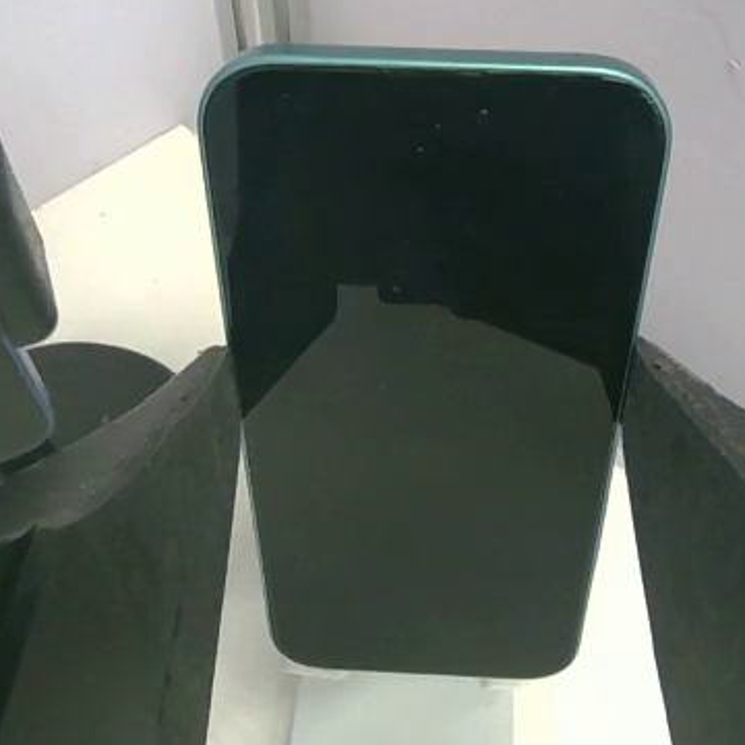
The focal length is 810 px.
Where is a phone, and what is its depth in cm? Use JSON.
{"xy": [435, 216], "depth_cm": 12.2}
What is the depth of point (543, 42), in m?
0.292
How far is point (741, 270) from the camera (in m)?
0.285
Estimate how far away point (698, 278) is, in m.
0.302
